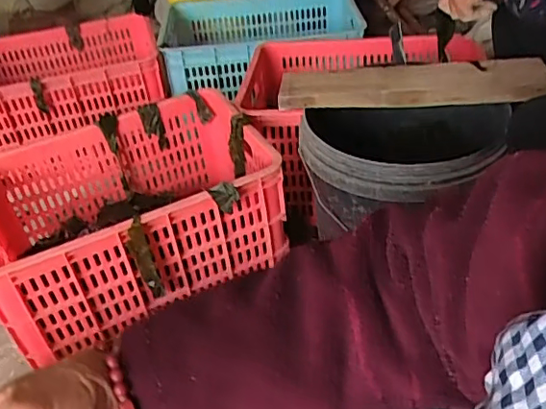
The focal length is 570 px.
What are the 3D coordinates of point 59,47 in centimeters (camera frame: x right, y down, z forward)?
(-64.5, -47.4, 173.2)

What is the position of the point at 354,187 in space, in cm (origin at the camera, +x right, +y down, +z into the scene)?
(11.9, -2.5, 83.2)

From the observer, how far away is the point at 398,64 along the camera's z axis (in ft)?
3.413

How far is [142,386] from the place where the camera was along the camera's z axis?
31.0 centimetres

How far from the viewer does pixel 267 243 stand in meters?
1.098

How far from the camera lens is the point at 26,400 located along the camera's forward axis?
0.279 metres

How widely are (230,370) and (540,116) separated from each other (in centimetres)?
74.1

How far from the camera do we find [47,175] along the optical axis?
47.06 inches

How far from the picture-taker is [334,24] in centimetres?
225.8

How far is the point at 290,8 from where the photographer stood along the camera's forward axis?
6.761 feet

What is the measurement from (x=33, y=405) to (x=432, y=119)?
87.7cm

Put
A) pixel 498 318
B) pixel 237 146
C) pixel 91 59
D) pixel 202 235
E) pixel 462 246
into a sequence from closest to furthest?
pixel 498 318
pixel 462 246
pixel 202 235
pixel 237 146
pixel 91 59

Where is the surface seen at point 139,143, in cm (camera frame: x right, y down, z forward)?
(-29.2, -13.4, 125.6)

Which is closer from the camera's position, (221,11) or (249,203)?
(249,203)

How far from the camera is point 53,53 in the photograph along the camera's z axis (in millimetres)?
1739

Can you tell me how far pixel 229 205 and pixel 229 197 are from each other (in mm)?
21

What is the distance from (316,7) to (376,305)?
1.946 meters

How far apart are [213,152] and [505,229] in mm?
1139

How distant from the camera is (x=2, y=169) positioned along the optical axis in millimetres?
1136

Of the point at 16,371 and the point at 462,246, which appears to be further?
the point at 16,371

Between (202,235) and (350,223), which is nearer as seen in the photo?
(350,223)

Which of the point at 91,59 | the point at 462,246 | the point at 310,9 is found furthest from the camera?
the point at 310,9

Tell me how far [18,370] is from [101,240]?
38.9cm
